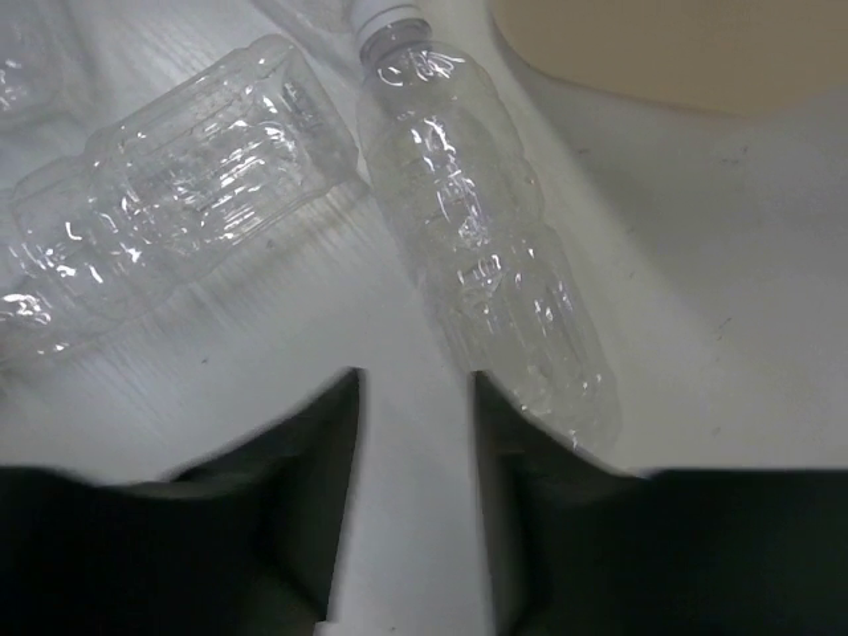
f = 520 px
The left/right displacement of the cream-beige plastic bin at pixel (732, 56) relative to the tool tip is 6.2 inches to the right.
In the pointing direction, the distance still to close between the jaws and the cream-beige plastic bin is 7.5 inches.
